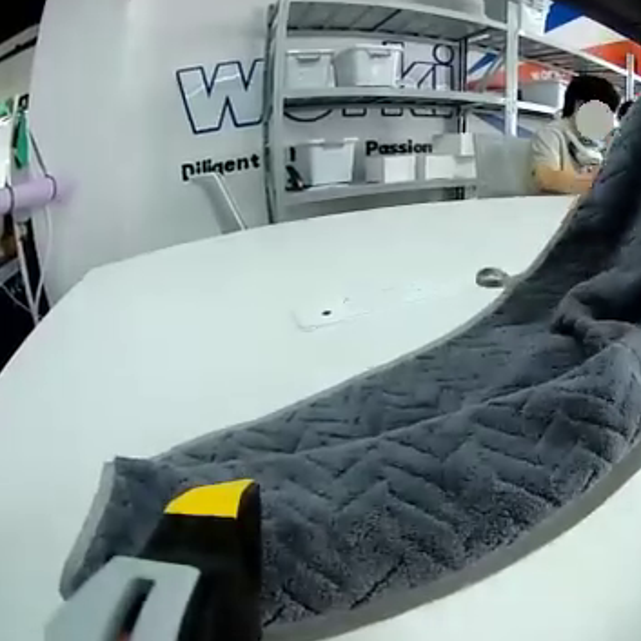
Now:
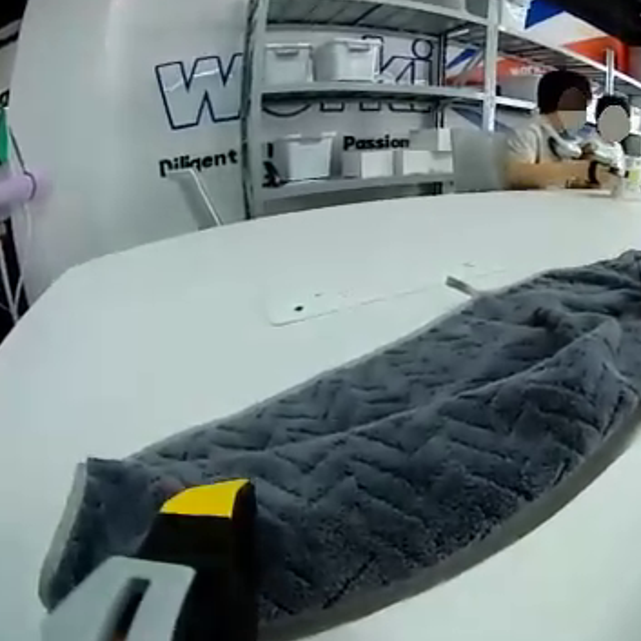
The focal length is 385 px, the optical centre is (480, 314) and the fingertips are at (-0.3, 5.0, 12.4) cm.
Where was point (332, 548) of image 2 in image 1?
[362, 552]
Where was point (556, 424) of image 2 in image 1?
[585, 431]
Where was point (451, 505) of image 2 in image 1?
[480, 510]
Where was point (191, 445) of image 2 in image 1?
[220, 447]
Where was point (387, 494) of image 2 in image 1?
[418, 499]
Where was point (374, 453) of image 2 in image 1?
[406, 458]
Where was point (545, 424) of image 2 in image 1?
[575, 431]
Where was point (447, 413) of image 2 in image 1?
[478, 419]
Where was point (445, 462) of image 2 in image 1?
[476, 468]
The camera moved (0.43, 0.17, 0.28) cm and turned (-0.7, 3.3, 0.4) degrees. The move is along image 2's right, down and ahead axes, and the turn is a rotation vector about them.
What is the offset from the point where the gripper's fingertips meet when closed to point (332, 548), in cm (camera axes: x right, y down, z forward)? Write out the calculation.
In image 1: (362, 552)
Lens distortion: too large to triangulate
Estimated depth ~ 11.3 cm
Right of the camera ~ -5.4 cm
Down from the camera ~ 8.5 cm
From the fingertips = (right, down, depth) - fingertips = (-5.4, 8.5, 11.3) - (-0.3, 5.0, 12.4) = (-5.1, 3.5, -1.1) cm
Would the fingertips close on that exact spot? no
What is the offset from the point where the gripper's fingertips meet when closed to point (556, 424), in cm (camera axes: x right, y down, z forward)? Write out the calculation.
In image 1: (585, 431)
Lens distortion: small
With the camera's turn undone = (585, 431) rotated by (0.7, -3.3, -0.4) degrees = (562, 424)
Shift in x = 562 - 556 = 6 px, too small to triangulate
Estimated depth ~ 17.5 cm
Right of the camera ~ 3.6 cm
Down from the camera ~ 5.2 cm
From the fingertips = (right, down, depth) - fingertips = (3.6, 5.2, 17.5) - (-0.3, 5.0, 12.4) = (3.9, 0.2, 5.1) cm
Would the fingertips close on that exact spot? no
